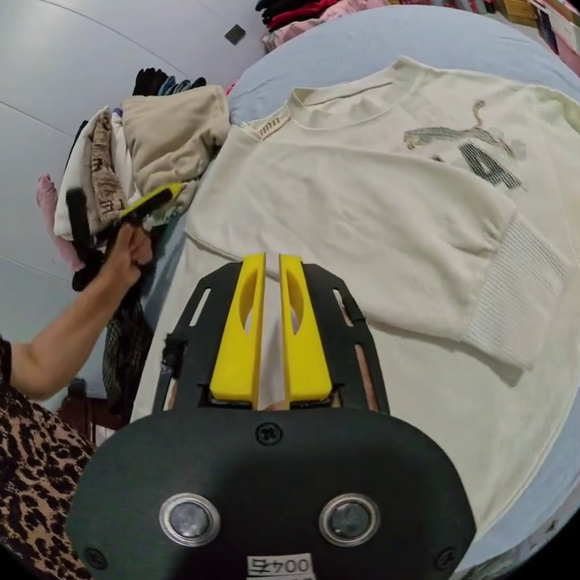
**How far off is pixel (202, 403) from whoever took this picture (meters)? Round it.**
0.06 meters, roughly.

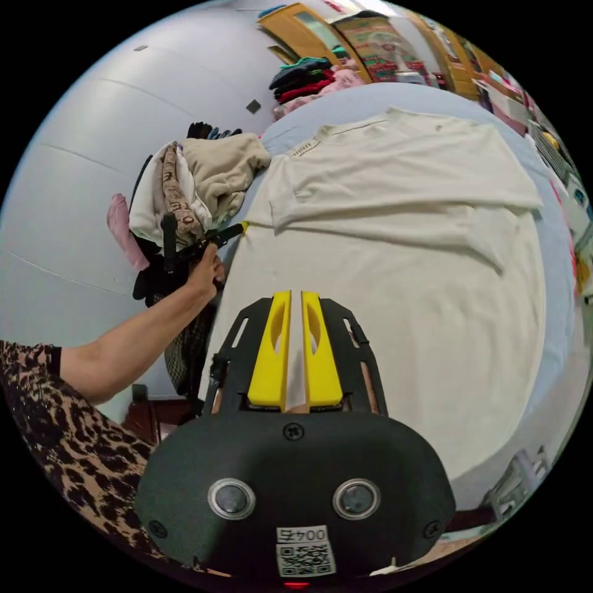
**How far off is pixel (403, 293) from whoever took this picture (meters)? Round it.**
0.18 meters, roughly.

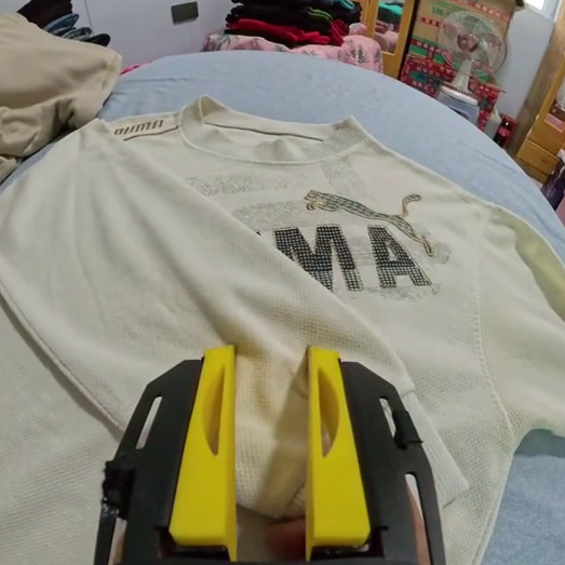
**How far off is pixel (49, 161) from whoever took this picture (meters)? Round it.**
0.32 meters, roughly.

